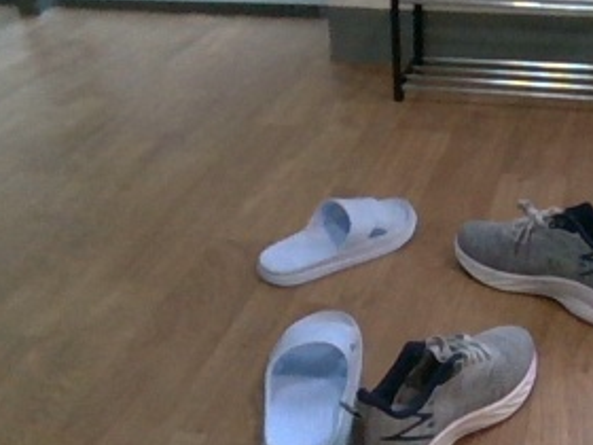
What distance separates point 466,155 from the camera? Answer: 138.0 centimetres
